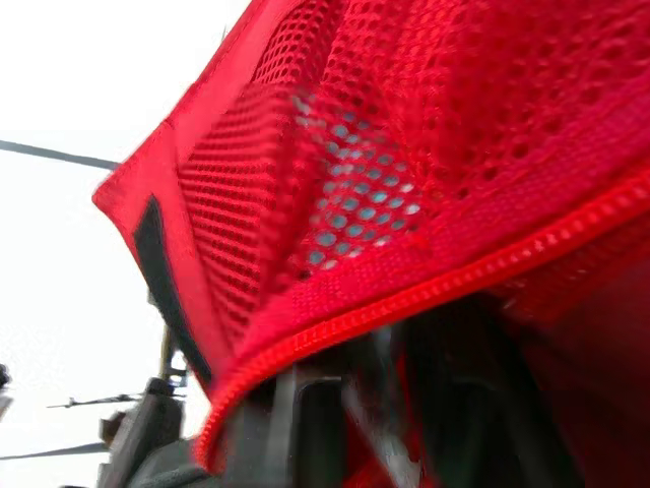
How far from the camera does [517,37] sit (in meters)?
0.06

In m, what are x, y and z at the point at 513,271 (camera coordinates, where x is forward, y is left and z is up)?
(0.052, -0.024, -0.004)

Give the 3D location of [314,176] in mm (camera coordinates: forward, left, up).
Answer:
(77, 3, 13)

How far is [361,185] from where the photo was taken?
7.2 cm

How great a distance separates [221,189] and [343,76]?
36 millimetres

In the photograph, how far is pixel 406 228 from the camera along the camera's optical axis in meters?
0.06

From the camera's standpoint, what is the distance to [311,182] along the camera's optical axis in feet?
0.25

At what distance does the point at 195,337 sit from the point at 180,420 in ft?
0.26

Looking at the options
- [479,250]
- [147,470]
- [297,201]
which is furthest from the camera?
[147,470]

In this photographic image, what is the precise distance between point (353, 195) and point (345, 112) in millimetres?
21

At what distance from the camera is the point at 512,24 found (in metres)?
0.06

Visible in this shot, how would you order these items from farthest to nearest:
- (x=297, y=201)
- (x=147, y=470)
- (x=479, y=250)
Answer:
(x=147, y=470) > (x=297, y=201) > (x=479, y=250)

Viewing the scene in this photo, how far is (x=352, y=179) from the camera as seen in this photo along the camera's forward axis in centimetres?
7.3

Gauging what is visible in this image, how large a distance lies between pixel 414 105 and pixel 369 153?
0.038 ft

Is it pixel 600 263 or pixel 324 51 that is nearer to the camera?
pixel 600 263

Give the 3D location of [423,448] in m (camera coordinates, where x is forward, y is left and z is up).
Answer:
(0.066, -0.016, -0.035)

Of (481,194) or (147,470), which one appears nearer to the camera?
(481,194)

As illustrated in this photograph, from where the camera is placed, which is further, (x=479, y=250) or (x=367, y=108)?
(x=367, y=108)

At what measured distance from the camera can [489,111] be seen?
0.06m

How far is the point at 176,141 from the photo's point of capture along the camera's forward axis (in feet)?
0.39

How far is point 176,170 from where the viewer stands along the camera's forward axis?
110mm

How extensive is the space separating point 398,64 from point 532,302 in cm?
5.0

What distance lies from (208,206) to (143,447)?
0.302 ft
